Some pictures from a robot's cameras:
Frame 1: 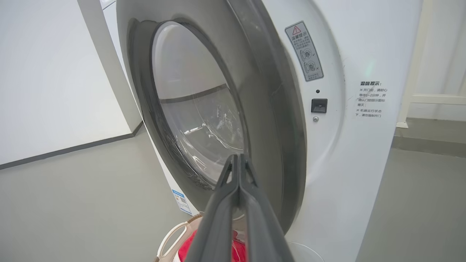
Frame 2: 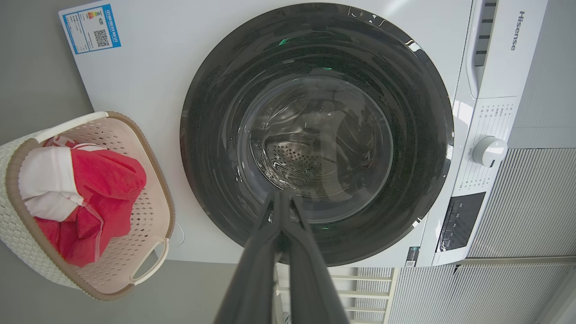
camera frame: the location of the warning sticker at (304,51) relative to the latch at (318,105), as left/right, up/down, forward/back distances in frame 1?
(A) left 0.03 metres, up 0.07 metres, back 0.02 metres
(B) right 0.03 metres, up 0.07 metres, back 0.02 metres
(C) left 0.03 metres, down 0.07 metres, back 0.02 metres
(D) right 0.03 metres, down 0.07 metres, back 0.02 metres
(A)
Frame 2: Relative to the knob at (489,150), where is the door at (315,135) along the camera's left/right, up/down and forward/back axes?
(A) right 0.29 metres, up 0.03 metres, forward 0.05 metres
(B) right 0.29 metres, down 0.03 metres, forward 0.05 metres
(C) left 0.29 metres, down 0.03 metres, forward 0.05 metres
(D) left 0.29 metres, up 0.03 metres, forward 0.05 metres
(D)
